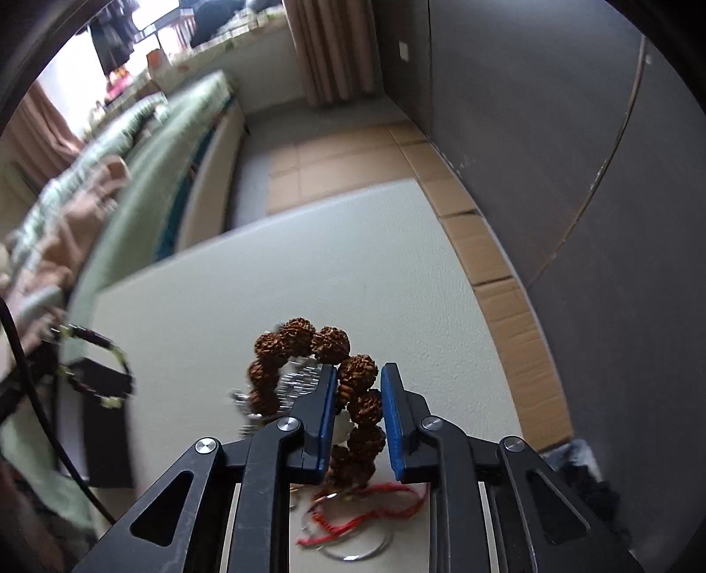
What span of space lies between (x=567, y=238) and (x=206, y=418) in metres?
0.63

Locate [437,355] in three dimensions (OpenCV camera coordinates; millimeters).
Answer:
(52, 34, 168)

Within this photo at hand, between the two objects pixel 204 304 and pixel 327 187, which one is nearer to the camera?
pixel 204 304

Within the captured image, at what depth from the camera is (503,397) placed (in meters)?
0.15

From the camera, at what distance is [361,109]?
3.954ft

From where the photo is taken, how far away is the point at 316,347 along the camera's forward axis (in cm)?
13.2

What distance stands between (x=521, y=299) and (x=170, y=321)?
74.1 centimetres

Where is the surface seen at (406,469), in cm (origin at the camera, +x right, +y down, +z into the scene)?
(1.5, 4.9, 6.9)

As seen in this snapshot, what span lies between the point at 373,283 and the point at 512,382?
532 millimetres

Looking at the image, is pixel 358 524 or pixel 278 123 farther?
pixel 278 123

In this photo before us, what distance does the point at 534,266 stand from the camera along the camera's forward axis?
564mm

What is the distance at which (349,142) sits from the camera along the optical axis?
3.467 feet

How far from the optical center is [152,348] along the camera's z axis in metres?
0.21

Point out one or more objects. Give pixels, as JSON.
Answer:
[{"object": "red cord", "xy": [366, 507]}, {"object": "silver chain", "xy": [296, 381]}, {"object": "thin silver bangle", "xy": [353, 551]}, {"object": "rough brown seed-bead bracelet", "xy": [358, 375]}]

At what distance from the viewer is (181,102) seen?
0.69 m

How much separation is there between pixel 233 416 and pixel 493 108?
30.84 inches

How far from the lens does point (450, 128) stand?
0.76 metres

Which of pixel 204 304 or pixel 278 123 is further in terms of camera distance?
pixel 278 123
